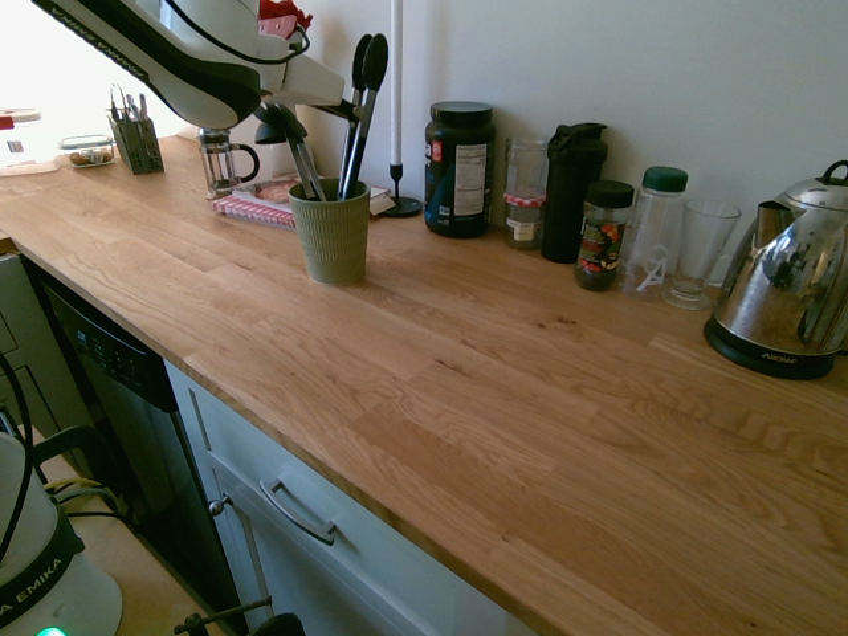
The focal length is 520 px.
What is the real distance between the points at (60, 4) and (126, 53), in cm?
5.7
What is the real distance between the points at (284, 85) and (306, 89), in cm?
2.7
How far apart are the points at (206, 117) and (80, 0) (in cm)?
14.4
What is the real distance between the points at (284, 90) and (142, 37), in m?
0.215
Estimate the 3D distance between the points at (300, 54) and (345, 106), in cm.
15.6
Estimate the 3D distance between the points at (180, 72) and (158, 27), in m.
0.041
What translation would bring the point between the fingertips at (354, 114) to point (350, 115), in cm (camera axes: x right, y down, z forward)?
-0.4, 0.8, -1.6
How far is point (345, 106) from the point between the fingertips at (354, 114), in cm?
3.2
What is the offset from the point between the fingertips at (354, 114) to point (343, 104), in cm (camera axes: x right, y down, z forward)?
-1.1, -0.3, -3.4
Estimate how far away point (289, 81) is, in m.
0.636
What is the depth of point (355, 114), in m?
0.806
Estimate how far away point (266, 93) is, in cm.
63.7
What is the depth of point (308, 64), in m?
0.637
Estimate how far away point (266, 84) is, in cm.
62.3
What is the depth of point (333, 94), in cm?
66.7
